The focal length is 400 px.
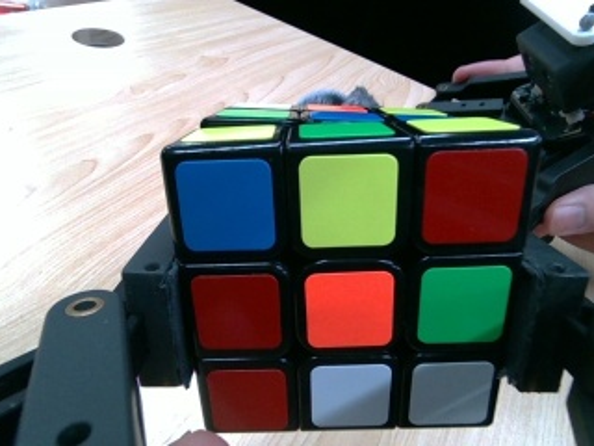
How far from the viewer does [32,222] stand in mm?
220

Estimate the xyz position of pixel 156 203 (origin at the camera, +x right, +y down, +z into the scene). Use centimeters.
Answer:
(-8.8, -1.2, 25.1)

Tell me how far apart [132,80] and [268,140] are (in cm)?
33.9

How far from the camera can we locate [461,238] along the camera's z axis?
0.072m

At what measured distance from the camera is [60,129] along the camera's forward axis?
0.283 meters

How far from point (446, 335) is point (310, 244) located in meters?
0.032

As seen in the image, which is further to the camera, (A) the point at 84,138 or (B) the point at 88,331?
(A) the point at 84,138

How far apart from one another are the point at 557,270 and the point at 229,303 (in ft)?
0.197

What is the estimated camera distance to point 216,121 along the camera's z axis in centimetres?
8.6

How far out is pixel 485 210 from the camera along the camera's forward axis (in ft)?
0.230

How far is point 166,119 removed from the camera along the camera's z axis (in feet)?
1.056

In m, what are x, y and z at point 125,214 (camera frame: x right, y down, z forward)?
(-0.103, -0.005, 0.240)

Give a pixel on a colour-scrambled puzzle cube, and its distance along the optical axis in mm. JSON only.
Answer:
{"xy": [348, 279], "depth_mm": 74}

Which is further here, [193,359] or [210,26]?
[210,26]

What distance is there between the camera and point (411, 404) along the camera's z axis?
8.2cm

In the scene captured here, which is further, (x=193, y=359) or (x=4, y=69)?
(x=4, y=69)

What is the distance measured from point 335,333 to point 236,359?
2.0 centimetres

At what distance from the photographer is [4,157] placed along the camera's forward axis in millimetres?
252
